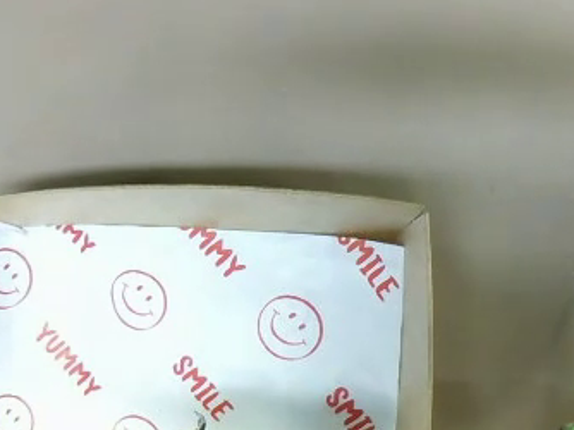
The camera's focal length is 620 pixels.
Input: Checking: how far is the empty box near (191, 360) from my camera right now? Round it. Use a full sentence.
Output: In this image, the depth of the empty box near (191, 360) is roughly 16cm.
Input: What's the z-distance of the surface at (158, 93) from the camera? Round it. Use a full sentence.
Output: The surface at (158, 93) sits 17cm from the camera.
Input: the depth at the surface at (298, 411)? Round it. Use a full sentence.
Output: The estimated depth of the surface at (298, 411) from the camera is 15cm.
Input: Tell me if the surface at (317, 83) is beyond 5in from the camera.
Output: yes
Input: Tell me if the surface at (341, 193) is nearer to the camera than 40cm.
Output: yes
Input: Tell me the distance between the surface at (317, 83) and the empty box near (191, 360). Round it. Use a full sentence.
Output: The estimated distance from the empty box near (191, 360) to the surface at (317, 83) is 8cm.
